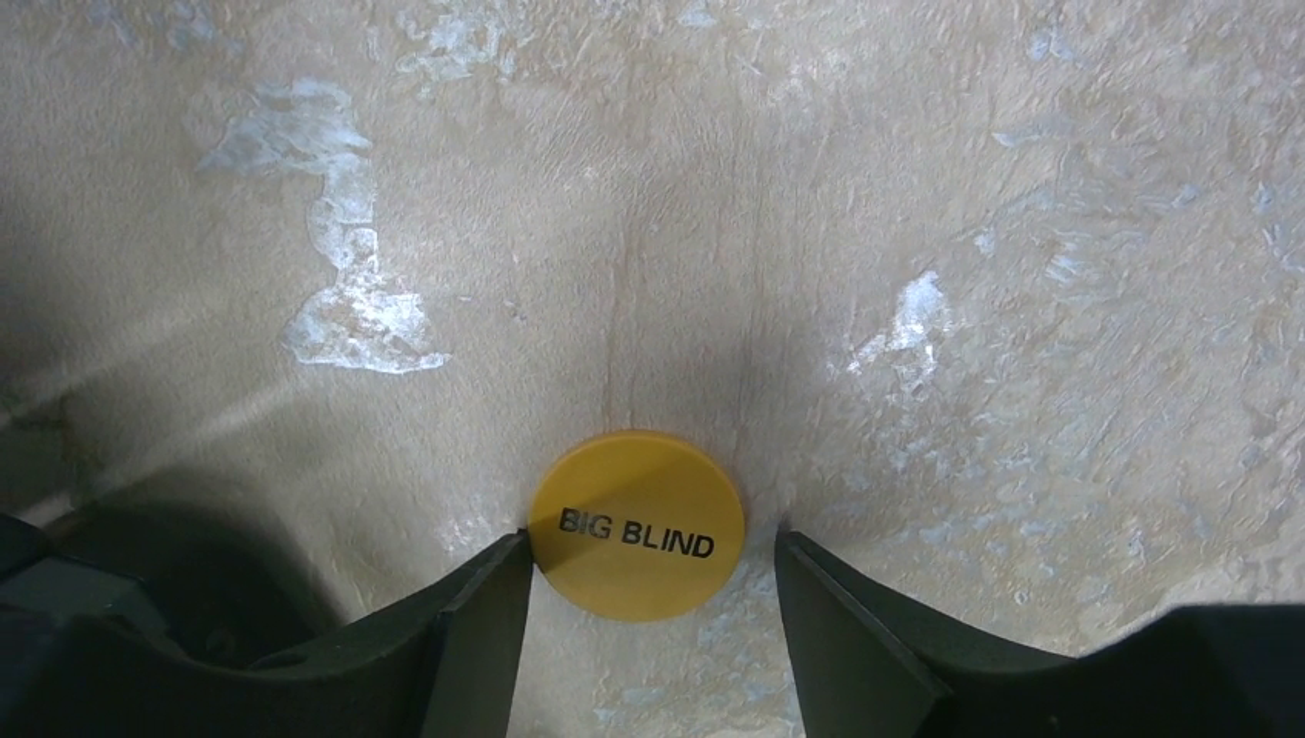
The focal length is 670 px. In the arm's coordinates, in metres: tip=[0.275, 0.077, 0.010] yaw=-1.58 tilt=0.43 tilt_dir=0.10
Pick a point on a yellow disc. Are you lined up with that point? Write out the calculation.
Yellow disc: pixel (636, 514)
Where the gripper would land: (653, 541)
Error right in the image ≈ -0.003 m
Error up in the image ≈ 0.007 m
Image right, in the arm's axes = (cos(yaw), sin(yaw)) = (cos(-1.58), sin(-1.58)) = (-0.009, -1.000)
Image up, in the arm's axes = (-sin(yaw), cos(yaw)) = (1.000, -0.009)
Move = error right × image right + error up × image up = -0.003 × (-0.009, -1.000) + 0.007 × (1.000, -0.009) = (0.007, 0.003) m
New position = tip + move = (0.275, 0.077) + (0.007, 0.003) = (0.282, 0.080) m
Length of the move = √(0.007² + 0.003²) = 0.008 m
Lined up (within 0.02 m)? 0.008 < 0.02, so yes
